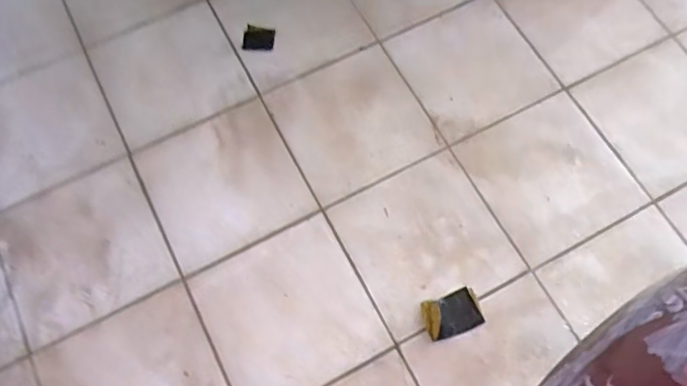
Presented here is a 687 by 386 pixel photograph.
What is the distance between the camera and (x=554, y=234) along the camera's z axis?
1070mm

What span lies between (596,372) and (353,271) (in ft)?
1.829

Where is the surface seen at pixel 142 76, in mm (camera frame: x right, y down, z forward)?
(-452, -263, 1232)

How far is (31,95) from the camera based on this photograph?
48.10 inches

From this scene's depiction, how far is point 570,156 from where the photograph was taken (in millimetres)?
1123

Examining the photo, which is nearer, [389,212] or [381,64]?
[389,212]

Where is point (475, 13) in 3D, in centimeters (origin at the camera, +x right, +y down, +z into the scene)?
(30.6, -41.5, 126.8)

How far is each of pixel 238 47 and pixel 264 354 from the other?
0.679m

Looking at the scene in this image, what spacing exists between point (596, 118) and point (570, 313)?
0.420m

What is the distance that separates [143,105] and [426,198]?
0.646 m

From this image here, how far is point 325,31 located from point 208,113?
12.99 inches

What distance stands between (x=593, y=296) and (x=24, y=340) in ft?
3.460

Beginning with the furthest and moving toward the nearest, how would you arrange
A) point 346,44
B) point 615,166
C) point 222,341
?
point 346,44 → point 615,166 → point 222,341

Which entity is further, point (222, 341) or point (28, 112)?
point (28, 112)

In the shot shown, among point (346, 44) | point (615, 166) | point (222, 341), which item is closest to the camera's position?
point (222, 341)

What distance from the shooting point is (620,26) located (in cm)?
122.7

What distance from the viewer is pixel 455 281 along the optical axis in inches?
41.03

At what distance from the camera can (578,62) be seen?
3.949 feet

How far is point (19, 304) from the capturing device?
3.390 ft

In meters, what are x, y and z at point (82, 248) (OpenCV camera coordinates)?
(-0.505, 0.108, 1.059)

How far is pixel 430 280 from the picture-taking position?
40.99 inches

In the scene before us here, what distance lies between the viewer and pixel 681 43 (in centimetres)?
119.8
